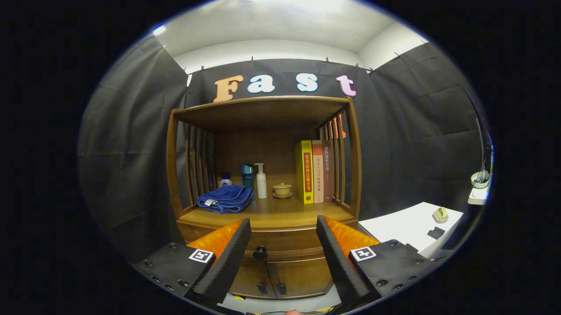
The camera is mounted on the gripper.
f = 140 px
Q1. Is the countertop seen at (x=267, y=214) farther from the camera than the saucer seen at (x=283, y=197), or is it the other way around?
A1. It would be the saucer.

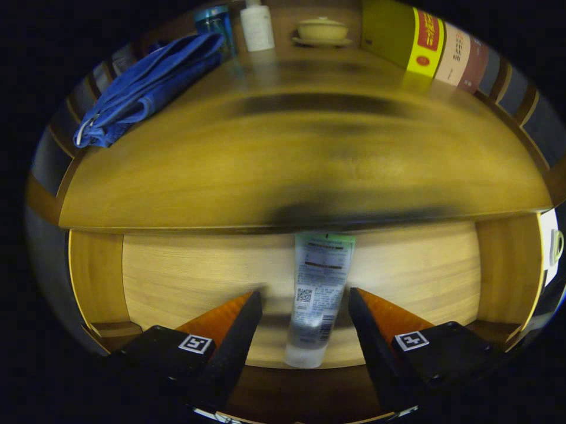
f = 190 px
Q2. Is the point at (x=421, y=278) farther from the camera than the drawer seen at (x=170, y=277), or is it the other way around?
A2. It would be the drawer seen at (x=170, y=277).

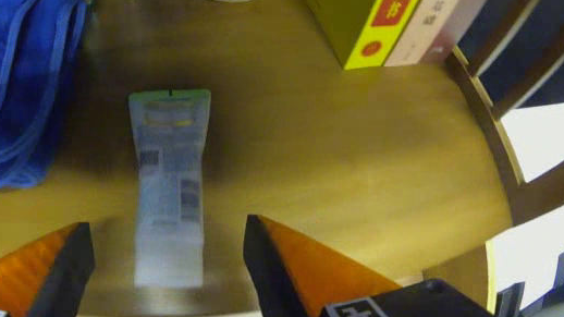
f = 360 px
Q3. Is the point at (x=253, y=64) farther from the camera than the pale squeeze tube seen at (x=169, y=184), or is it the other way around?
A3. It would be the point at (x=253, y=64).

